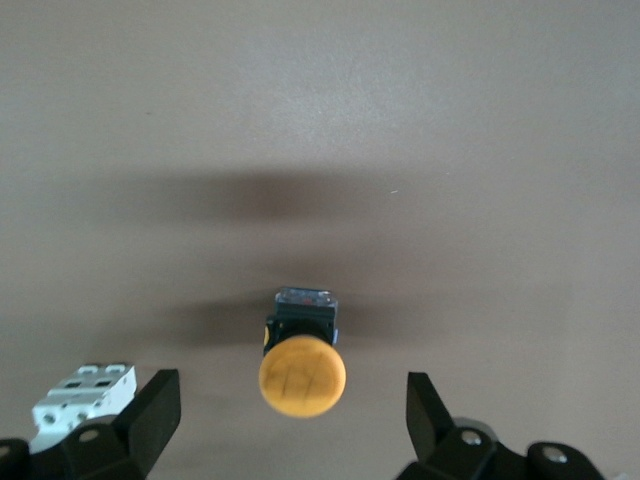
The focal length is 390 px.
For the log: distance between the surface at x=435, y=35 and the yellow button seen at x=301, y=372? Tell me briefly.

19.0 cm

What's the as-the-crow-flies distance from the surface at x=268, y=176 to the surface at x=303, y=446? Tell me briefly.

They're about 18.5 cm apart.

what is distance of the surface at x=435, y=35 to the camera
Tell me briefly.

The depth is 21.2 cm.

